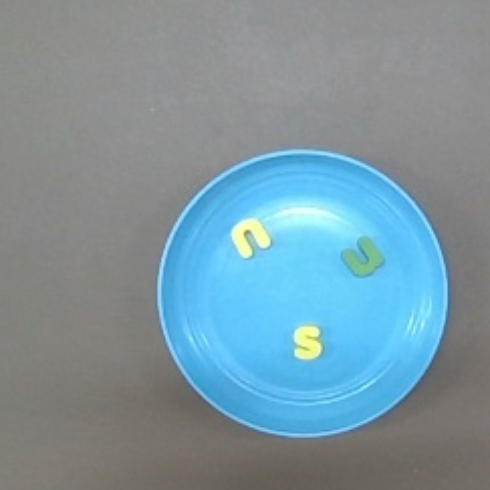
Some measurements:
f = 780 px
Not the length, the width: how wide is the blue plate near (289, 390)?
7.8 inches
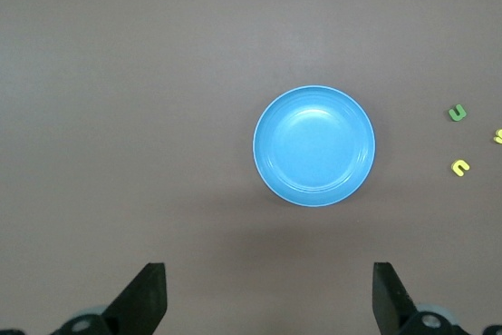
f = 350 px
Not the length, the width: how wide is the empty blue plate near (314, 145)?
7.8 inches
